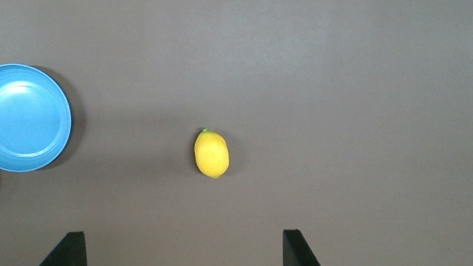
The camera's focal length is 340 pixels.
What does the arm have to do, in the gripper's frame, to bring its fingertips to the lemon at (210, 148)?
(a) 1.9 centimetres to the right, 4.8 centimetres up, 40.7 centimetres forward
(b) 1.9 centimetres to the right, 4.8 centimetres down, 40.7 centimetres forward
(b)
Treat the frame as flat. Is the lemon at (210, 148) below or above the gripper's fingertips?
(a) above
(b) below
(a)
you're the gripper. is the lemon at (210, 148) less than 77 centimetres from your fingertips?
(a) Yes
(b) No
(a)
